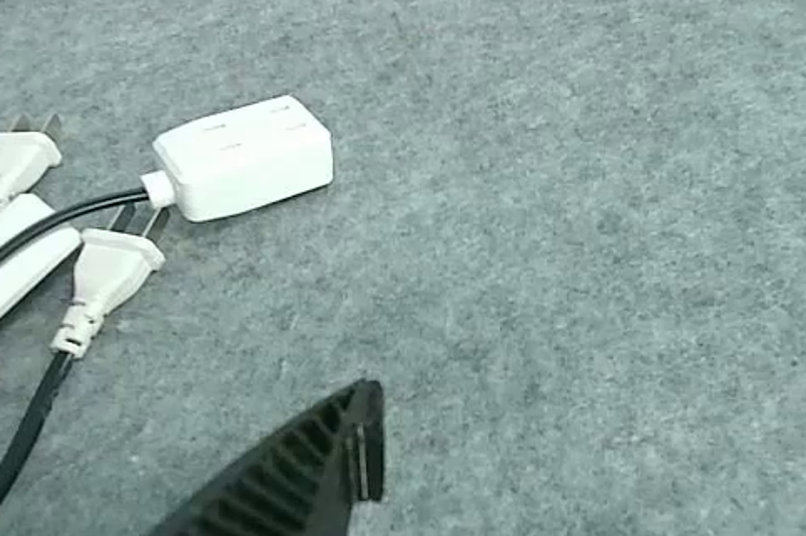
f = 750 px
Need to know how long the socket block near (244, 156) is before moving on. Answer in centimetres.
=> ~5.5 centimetres
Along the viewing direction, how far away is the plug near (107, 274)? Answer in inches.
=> ~8.8 inches
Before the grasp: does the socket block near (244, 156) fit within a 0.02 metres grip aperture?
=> No
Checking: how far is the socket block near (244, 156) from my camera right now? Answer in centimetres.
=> ~22.3 centimetres
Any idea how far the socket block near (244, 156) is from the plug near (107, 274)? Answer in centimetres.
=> ~5.3 centimetres
